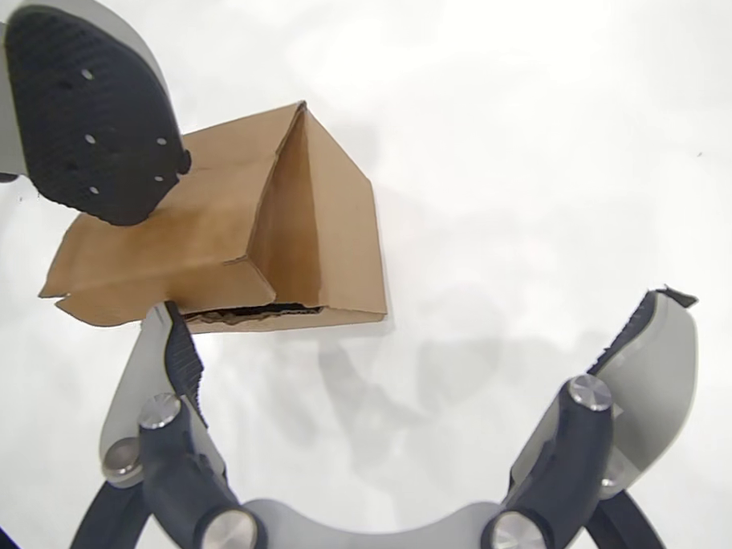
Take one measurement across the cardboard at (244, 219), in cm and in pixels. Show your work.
Physical span ≈ 13.1 cm
Endpoints: (64, 235), (374, 209)
Span in the image = √((374 − 64)² + (235 − 209)²) = 311 px
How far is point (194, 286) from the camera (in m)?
0.115
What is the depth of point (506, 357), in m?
0.199
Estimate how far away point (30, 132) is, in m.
0.099
